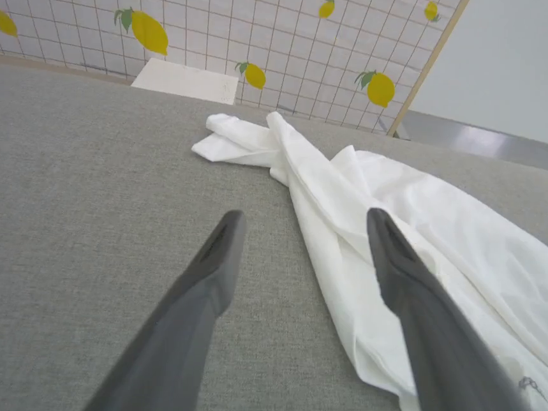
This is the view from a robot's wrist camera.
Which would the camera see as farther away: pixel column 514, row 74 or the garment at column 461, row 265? Pixel column 514, row 74
